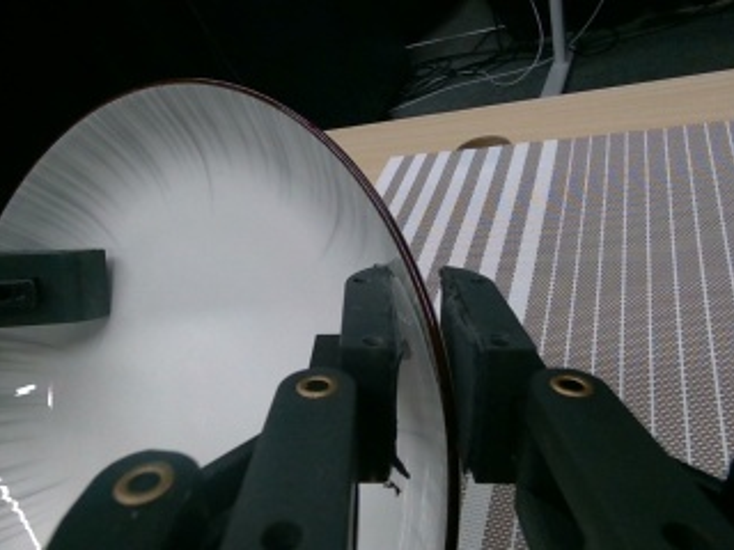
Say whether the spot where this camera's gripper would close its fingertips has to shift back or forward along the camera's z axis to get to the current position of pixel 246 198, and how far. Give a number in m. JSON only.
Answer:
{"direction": "forward", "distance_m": 0.030}

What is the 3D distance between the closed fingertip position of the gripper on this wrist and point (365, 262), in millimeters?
14

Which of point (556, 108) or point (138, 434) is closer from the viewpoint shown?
point (138, 434)

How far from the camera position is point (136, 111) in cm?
14.2

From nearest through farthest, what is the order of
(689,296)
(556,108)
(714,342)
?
(714,342), (689,296), (556,108)

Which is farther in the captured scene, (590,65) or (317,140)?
(590,65)

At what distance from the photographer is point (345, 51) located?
1.874 m

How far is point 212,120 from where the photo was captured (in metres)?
0.132

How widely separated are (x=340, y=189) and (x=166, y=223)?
80 millimetres

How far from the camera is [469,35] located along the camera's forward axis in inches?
90.01

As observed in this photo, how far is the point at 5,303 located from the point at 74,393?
0.039 meters

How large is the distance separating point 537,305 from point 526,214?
88 mm

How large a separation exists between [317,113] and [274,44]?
0.273 metres

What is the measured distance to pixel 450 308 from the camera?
0.091 metres

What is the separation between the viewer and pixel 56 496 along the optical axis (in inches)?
6.35

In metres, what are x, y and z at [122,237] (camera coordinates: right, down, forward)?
(-0.083, -0.013, 0.169)

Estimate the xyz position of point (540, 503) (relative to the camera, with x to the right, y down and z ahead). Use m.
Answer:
(0.023, 0.031, 0.067)

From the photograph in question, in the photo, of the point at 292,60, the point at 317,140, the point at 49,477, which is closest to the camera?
the point at 317,140

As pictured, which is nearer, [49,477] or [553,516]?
[553,516]

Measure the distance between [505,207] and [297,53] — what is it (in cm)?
154.9

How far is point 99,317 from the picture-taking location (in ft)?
0.555

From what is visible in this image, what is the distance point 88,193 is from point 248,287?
6.7 centimetres

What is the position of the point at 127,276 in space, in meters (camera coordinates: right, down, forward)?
(-0.082, 0.000, 0.171)

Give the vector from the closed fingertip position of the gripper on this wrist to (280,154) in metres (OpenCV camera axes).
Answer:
(-0.031, -0.036, 0.010)

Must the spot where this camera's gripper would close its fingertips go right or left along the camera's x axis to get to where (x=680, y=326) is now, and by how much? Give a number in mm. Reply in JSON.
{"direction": "right", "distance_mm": 147}

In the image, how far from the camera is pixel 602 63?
5.744 ft

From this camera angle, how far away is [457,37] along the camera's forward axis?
7.512 feet
